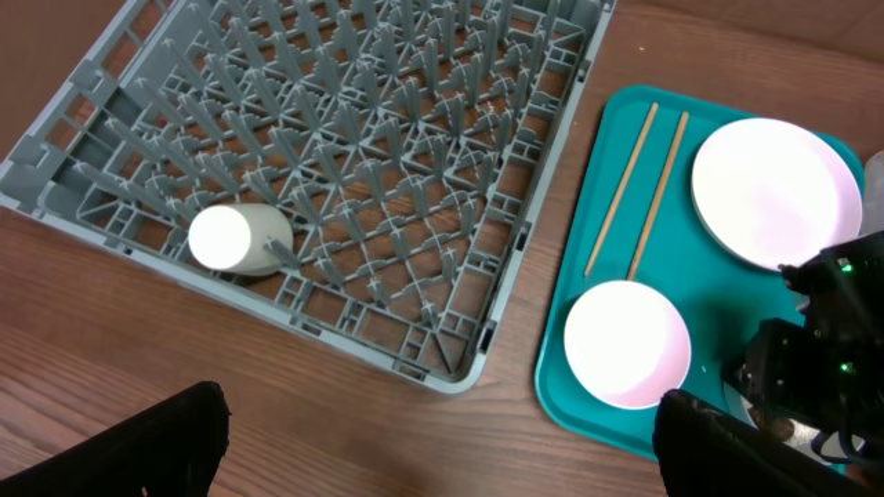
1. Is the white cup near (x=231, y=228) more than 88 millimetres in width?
No
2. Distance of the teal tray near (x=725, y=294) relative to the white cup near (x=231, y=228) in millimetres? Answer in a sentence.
I'd say 505 millimetres.
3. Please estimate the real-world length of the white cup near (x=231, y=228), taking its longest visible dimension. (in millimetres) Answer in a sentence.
It's 97 millimetres long.
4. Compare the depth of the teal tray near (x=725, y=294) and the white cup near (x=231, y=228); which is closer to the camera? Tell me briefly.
Closer: the white cup
